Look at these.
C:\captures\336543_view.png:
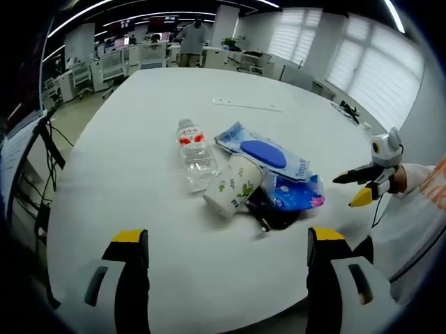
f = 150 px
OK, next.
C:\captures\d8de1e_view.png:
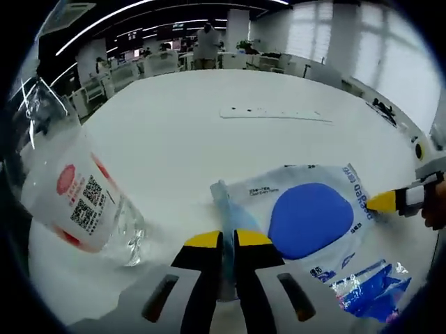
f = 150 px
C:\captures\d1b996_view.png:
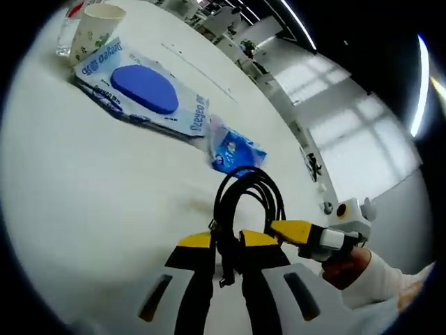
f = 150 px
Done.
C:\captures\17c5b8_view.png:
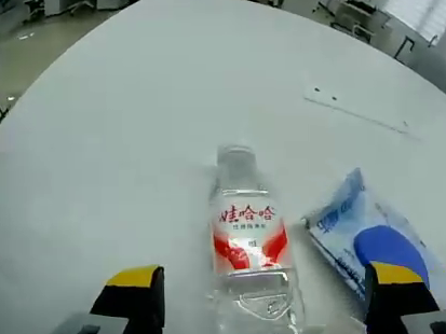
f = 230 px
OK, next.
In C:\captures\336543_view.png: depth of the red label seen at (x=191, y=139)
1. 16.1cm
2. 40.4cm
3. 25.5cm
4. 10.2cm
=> 3
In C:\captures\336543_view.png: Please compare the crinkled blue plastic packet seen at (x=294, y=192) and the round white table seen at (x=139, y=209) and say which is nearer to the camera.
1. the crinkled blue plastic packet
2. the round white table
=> 2
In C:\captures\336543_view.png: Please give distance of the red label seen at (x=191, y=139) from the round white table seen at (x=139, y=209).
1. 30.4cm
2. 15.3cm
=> 2
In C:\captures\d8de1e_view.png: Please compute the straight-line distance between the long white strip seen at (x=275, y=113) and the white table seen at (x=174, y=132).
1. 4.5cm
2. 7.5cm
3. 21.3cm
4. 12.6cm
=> 3
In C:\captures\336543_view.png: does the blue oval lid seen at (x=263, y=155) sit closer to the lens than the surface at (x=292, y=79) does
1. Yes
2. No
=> 1
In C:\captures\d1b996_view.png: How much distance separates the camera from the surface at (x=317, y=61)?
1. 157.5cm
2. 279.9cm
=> 2
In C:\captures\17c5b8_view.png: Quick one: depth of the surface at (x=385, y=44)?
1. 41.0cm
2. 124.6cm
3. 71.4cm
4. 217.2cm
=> 4
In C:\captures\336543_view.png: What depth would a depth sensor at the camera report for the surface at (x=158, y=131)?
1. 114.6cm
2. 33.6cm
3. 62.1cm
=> 2
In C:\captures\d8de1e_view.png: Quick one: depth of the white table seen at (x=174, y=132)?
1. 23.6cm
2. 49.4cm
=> 1
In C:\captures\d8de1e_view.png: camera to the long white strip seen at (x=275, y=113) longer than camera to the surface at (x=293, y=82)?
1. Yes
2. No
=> 2
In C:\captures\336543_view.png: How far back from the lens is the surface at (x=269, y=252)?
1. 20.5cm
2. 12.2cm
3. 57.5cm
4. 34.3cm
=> 1
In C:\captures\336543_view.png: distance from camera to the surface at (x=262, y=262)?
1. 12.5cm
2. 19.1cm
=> 2
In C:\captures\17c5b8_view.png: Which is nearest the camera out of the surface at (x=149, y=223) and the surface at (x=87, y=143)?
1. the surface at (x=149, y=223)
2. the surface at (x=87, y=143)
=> 1
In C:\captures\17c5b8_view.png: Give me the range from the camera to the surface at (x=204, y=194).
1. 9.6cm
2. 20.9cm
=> 2
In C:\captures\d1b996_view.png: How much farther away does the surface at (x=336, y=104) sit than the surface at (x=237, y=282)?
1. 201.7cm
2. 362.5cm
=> 1
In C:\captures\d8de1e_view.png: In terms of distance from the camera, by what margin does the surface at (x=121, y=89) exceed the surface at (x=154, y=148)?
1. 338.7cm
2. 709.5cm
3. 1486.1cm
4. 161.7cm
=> 4
